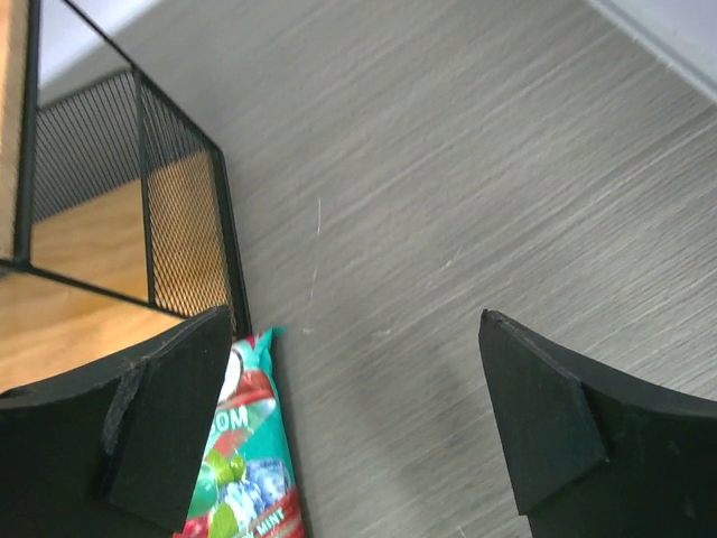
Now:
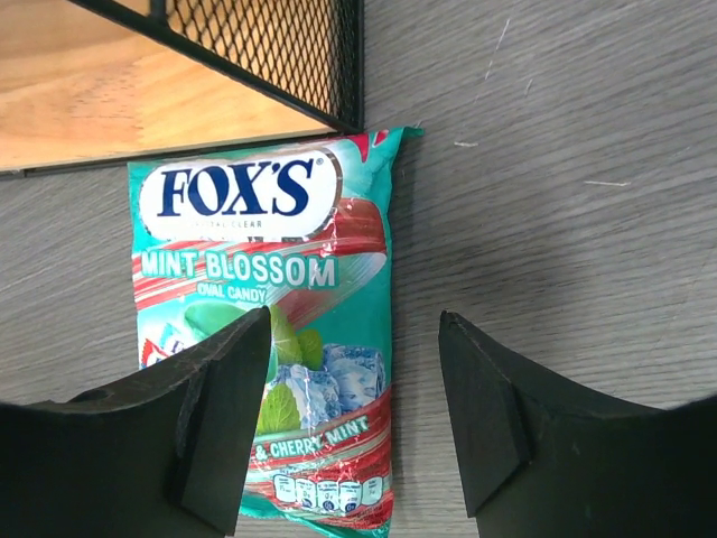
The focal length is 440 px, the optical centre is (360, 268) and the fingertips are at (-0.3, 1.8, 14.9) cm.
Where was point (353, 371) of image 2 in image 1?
[267, 476]
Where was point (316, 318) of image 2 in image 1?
[239, 448]
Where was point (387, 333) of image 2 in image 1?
[285, 448]
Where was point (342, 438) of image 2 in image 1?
[268, 529]
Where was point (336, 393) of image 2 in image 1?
[259, 495]
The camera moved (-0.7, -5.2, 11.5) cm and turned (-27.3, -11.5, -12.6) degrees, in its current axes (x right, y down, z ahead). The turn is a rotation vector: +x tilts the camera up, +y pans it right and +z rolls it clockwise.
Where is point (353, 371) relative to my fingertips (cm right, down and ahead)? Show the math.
In image 1: (267, 476)
Lens distortion: small
Corrected for the turn = (267, 476) rotated by (27.3, 11.5, 12.6) degrees = (345, 239)
Disparity in y = 239 - 371 = -132 px
Pixels from centre = 239 - 268 = -29 px
Depth = (focal length × move down - pixels from centre × move ahead) / disparity = (440 × (-5.2) - (-29) × 11.5) / (-132) = (-2288 - (-333.5)) / (-132) = -1954.5 / (-132) = 14.8 cm
Right of the camera = (x - centre x) × depth / focal length = (353 - 360) × 14.8 / 440 = -0.2 cm
Down from the camera = (y - centre y) × depth / focal length = (371 - 268) × 14.8 / 440 = 3.5 cm
Offset = (right, down, depth) - fingertips = (-0.2, 3.5, 14.8) - (-0.3, 1.8, 14.9) = (0.1, 1.7, -0.1) cm
Would closing now pinch that exact spot? yes
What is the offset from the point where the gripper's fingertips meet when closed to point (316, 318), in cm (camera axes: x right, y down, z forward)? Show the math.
In image 1: (239, 448)
Lens distortion: small
Corrected for the turn = (239, 448) rotated by (27.3, 11.5, 12.6) degrees = (325, 210)
Disparity in y = 210 - 318 = -108 px
Pixels from centre = 210 - 268 = -58 px
Depth = (focal length × move down - pixels from centre × move ahead) / disparity = (440 × (-5.2) - (-58) × 11.5) / (-108) = (-2288 - (-667)) / (-108) = -1621 / (-108) = 15.0 cm
Right of the camera = (x - centre x) × depth / focal length = (316 - 360) × 15.0 / 440 = -1.5 cm
Down from the camera = (y - centre y) × depth / focal length = (318 - 268) × 15.0 / 440 = 1.7 cm
Offset = (right, down, depth) - fingertips = (-1.5, 1.7, 15.0) - (-0.3, 1.8, 14.9) = (-1.2, -0.1, 0.1) cm
Would closing now pinch that exact spot? yes
